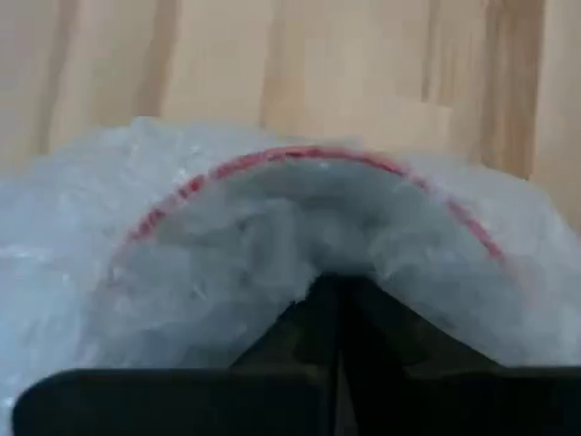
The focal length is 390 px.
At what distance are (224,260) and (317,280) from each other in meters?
0.030

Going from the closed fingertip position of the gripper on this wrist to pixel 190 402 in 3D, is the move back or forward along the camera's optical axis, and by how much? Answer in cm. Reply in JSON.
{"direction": "back", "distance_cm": 7.4}

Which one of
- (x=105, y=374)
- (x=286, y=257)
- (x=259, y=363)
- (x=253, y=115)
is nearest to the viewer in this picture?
(x=105, y=374)

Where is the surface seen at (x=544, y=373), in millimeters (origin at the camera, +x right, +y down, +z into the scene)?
(23, 14, 35)

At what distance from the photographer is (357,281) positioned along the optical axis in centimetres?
9.2

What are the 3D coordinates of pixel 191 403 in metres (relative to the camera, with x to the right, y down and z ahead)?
(-0.009, 0.016, 0.035)

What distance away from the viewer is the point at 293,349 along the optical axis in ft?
0.203

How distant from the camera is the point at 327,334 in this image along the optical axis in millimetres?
67

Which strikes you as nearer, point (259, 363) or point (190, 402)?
point (190, 402)

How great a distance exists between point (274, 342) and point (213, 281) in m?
0.049

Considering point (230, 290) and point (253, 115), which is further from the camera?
point (253, 115)

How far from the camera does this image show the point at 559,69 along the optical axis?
188 millimetres

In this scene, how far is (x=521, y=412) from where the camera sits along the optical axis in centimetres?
3.5

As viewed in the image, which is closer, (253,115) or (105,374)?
(105,374)

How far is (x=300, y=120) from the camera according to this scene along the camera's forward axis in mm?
179

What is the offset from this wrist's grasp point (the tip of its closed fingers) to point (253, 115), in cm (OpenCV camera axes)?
(-3.0, -6.5, 6.9)

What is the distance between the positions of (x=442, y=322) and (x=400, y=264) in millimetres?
21

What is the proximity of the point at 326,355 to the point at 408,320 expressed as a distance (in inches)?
0.80

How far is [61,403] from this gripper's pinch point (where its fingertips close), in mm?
81

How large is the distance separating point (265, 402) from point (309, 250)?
0.074 metres

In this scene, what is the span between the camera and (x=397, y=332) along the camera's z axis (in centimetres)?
6.8

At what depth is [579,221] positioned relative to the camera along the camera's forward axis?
0.588 feet

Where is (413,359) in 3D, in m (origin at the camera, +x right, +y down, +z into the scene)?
(0.019, 0.022, 0.060)

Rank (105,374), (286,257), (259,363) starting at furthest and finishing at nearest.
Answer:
(286,257), (259,363), (105,374)

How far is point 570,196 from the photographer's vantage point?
0.592 ft
